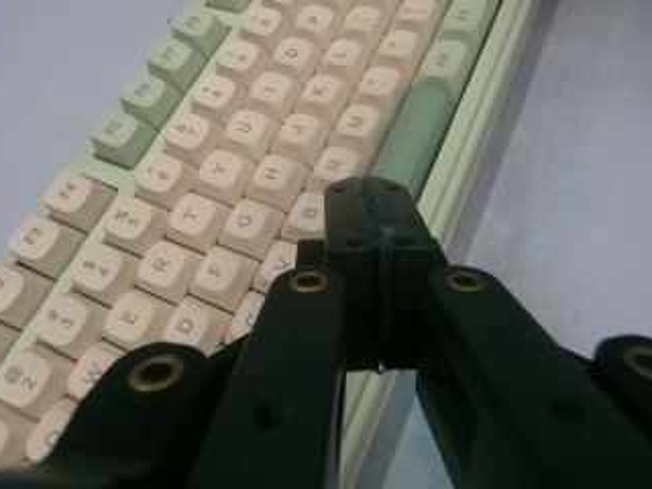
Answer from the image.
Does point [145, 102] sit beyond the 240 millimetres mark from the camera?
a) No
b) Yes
a)
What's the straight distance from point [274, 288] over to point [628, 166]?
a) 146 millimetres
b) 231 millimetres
a)
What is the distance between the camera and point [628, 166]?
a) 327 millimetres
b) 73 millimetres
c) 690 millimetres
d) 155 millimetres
d)
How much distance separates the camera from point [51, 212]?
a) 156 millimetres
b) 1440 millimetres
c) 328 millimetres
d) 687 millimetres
a)
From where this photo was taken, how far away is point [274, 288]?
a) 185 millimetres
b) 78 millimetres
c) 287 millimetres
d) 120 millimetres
b)
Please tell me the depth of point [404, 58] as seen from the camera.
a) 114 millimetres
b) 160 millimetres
b)
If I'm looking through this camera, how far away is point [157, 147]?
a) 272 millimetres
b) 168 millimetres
b)
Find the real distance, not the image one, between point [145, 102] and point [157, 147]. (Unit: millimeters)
17 millimetres.
